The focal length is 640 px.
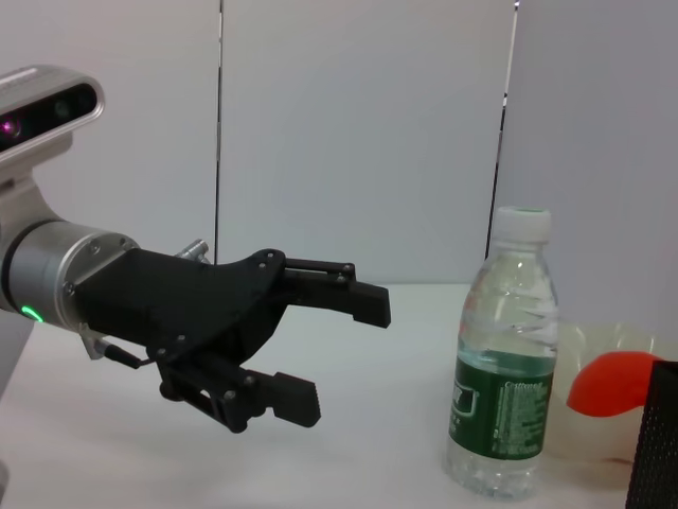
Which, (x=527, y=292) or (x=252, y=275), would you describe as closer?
(x=252, y=275)

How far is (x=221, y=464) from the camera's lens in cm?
41.5

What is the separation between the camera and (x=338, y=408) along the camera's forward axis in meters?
0.508

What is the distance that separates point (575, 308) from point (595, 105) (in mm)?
236

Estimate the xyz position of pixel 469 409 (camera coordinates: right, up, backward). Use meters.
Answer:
(0.075, -0.094, -0.394)

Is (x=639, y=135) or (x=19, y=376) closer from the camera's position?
(x=19, y=376)

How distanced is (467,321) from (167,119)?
1.791 ft

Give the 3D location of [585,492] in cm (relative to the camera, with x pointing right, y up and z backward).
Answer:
(15.3, -15.1, -41.5)

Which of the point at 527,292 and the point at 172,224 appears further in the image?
the point at 172,224

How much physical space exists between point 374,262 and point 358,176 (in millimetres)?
127

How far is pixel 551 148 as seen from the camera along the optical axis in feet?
2.670

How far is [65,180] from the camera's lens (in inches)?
31.09

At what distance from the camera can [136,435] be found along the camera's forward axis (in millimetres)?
444

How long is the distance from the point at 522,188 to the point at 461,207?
0.316 ft

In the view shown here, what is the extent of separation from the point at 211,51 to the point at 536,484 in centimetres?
61.9

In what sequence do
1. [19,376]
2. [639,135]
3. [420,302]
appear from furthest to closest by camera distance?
[420,302], [639,135], [19,376]

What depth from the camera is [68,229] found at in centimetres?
35.0

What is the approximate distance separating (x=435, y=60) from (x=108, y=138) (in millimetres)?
436

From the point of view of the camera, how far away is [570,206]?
30.65 inches

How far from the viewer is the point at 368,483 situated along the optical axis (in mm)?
406

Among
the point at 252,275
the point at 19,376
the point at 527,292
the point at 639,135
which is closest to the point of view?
the point at 252,275

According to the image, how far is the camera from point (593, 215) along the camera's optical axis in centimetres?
73.8

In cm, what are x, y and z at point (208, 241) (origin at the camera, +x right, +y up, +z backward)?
(-18.3, 2.0, -85.1)
